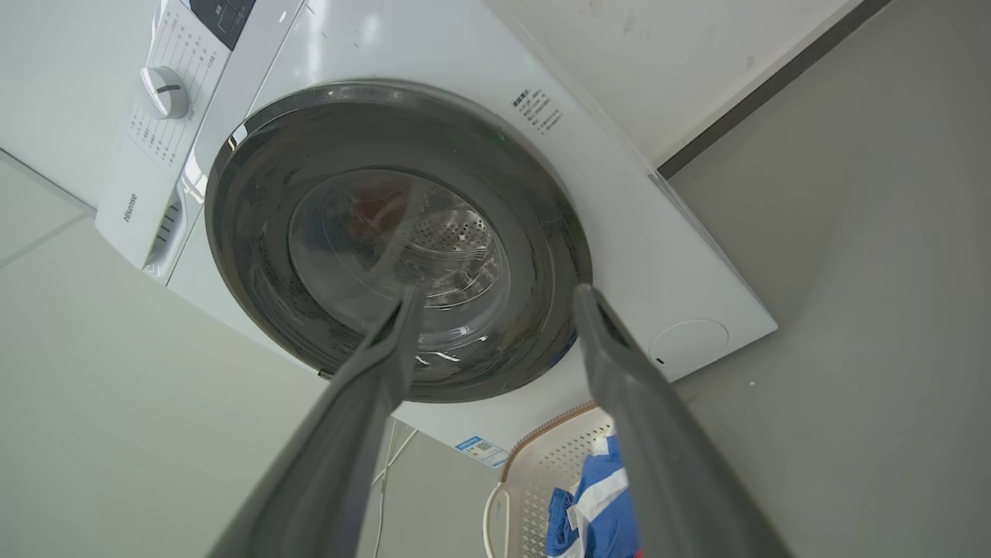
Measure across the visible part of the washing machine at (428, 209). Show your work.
Physical span ≈ 82.0 cm
Opposite edges: (153, 35), (688, 373)
Span in pixels = √((688 − 153)² + (373 − 35)²) = 633 px
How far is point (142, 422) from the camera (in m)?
0.961
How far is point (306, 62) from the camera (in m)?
0.381
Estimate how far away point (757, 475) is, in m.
0.483
